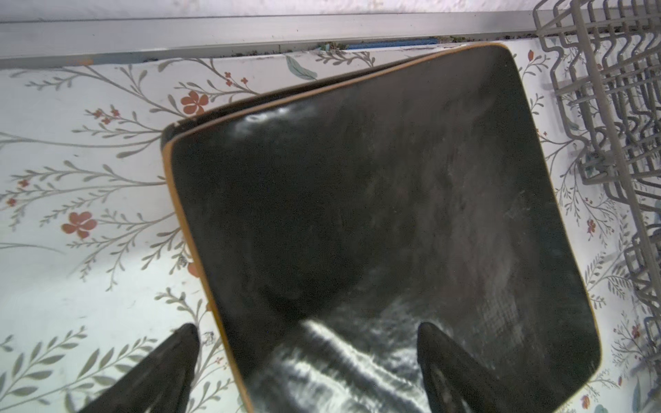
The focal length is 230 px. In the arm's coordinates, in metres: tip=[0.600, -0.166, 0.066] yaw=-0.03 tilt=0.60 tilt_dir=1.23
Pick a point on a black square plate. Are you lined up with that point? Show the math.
Black square plate: pixel (375, 200)
Going straight down, the gripper lands at: (304, 328)
Offset right in the picture ≈ 0.036 m
Offset up in the picture ≈ 0.055 m
Picture right, in the arm's axes = (cos(yaw), sin(yaw)) = (cos(-0.03), sin(-0.03)) = (1.000, -0.030)
Picture up, in the arm's axes = (-sin(yaw), cos(yaw)) = (0.030, 1.000)
Move = offset right · picture right + offset up · picture up = 0.036 · (1.000, -0.030) + 0.055 · (0.030, 1.000) = (0.038, 0.054) m
Goal = tip + move = (0.600, -0.166) + (0.038, 0.054) = (0.638, -0.112) m
Length of the move = √(0.038² + 0.054²) = 0.066 m
Lined up (within 0.02 m)? 0.066 ≥ 0.02, so no
